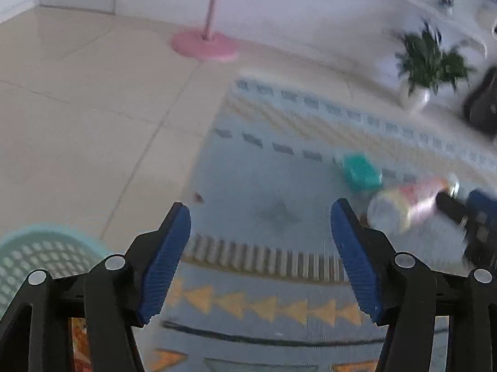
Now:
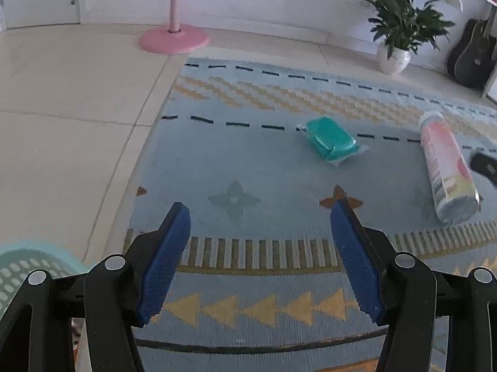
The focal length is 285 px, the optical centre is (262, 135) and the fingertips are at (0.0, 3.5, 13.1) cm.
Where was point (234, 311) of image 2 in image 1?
[274, 309]
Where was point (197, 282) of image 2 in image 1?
[245, 282]
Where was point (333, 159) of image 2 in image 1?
[362, 191]
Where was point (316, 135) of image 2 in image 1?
[350, 168]
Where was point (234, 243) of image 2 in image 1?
[278, 253]
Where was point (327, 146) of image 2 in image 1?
[358, 178]
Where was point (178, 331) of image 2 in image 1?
[226, 323]
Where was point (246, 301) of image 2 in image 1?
[284, 302]
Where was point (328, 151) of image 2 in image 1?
[359, 184]
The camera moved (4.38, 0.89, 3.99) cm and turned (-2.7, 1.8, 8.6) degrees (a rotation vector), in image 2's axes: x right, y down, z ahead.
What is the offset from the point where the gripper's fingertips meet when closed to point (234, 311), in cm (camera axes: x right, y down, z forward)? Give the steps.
In image 1: (274, 309)
Lens distortion: too large to triangulate
Depth by eye: about 17.0 cm
Right of the camera: about -1.9 cm
Down from the camera: about 12.2 cm
From the fingertips = (right, down, depth) - fingertips = (-1.9, 12.2, 17.0) - (0.0, 3.5, 13.1) = (-1.9, 8.7, 3.9) cm
Would closing now pinch that exact spot? no
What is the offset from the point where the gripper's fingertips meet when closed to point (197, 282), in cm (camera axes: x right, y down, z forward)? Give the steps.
In image 1: (245, 282)
Lens distortion: too large to triangulate
Depth by eye: about 18.1 cm
Right of the camera: about -4.6 cm
Down from the camera: about 10.6 cm
From the fingertips = (right, down, depth) - fingertips = (-4.6, 10.6, 18.1) - (0.0, 3.5, 13.1) = (-4.6, 7.1, 5.0) cm
Would closing now pinch that exact spot? no
